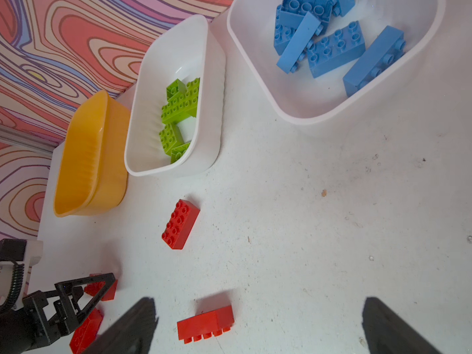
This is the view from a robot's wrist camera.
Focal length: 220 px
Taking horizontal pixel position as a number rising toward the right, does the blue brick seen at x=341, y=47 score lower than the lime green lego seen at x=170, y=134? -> no
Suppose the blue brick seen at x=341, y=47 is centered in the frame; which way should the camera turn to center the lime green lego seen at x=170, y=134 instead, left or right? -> left
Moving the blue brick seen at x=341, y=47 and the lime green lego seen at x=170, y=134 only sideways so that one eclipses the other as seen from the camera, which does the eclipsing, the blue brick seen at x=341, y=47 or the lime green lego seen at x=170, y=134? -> the blue brick
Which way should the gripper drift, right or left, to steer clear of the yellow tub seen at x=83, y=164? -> right
